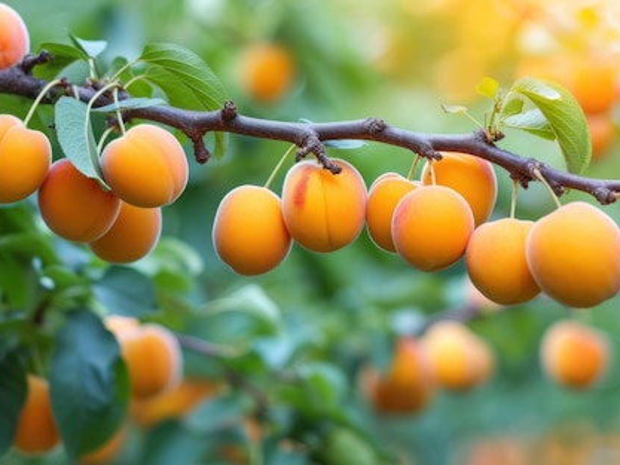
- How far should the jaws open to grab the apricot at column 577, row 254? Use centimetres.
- 4.5 cm.
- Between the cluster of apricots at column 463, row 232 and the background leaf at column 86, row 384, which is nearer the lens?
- The cluster of apricots.
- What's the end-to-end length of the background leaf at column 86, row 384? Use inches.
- 3.2 in.
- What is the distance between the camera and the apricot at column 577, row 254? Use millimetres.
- 644 mm.
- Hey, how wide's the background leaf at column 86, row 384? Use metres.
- 0.046 m.
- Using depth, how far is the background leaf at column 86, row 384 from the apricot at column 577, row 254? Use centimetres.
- 32.7 cm.
